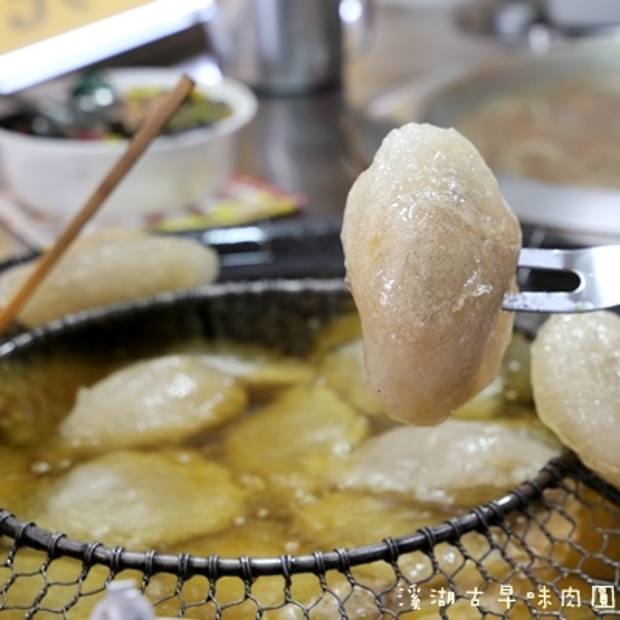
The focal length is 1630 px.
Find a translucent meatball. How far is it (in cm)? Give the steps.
Location: (430, 270)
Edge pixels: (423, 124), (433, 422)
Apparent size = √((433 - 423)² + (422 - 124)²) = 298 px
True size ≈ 8.3 cm
Depth = focal length · true size / apparent size = 1630 · 8.3 / 298 = 45.4 cm
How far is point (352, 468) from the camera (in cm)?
53.7
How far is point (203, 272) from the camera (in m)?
0.633
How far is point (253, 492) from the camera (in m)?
0.529
